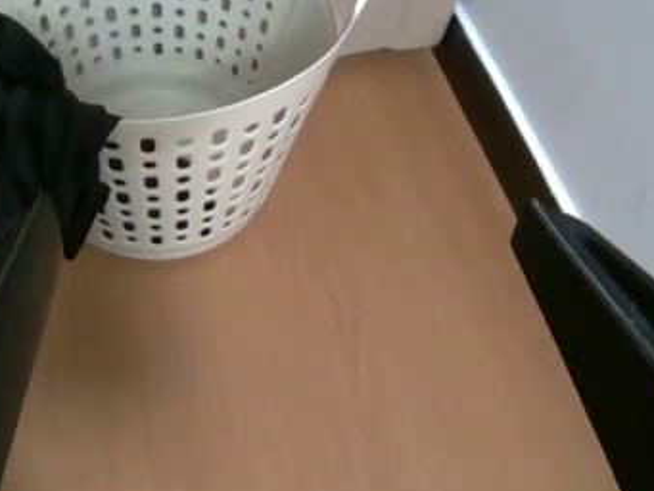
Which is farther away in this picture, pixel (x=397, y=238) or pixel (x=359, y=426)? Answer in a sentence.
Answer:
Pixel (x=397, y=238) is more distant.
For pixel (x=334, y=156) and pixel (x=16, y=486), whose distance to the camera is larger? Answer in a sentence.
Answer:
I think pixel (x=334, y=156).
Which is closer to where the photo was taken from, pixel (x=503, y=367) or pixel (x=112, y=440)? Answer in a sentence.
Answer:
It looks like pixel (x=112, y=440) is nearer.
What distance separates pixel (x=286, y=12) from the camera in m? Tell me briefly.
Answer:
Estimated at 0.785 m.
